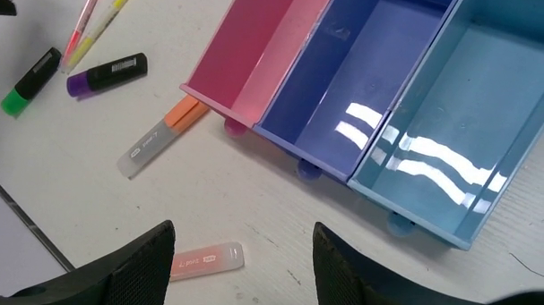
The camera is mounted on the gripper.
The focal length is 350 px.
Query: For the orange-pink highlighter @ column 210, row 260, what's the left/right correction for the gripper?
Result: Approximately 1.4 inches left.
Query: How far must you still advance to be level with the orange-pink highlighter @ column 210, row 260?
Result: The orange-pink highlighter @ column 210, row 260 is 2.6 inches ahead.
Query: You're trying to reach the marker @ column 43, row 71. Move left or right?
Result: left
Query: I need the approach-axis distance from the fingertips to the marker @ column 43, row 71.
Result: 12.3 inches or so.
